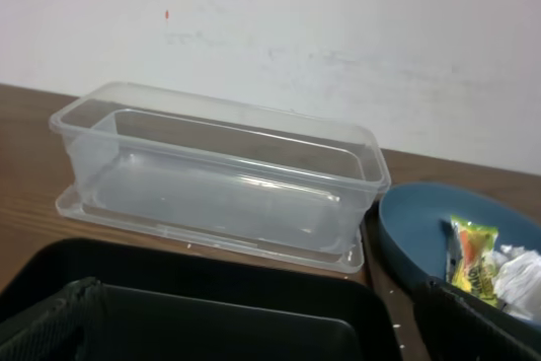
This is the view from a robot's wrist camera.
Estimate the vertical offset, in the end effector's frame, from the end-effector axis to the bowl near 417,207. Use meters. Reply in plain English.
The gripper's vertical error to the bowl near 417,207, expressed in its own frame, is 0.139 meters down.
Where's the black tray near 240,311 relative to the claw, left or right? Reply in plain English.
In the photo, the black tray near 240,311 is found to the left of the gripper.
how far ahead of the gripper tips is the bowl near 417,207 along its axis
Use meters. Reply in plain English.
For the fingertips to be even with the bowl near 417,207, the arm must advance 0.280 meters.
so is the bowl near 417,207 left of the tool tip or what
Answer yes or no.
No.
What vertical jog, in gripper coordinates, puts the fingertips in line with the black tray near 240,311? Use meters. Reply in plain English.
The gripper's vertical error to the black tray near 240,311, expressed in its own frame, is 0.146 meters down.
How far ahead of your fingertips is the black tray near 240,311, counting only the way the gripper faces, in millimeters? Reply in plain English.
Along the tool axis, the black tray near 240,311 sits beyond the tool tip by 125 millimeters.
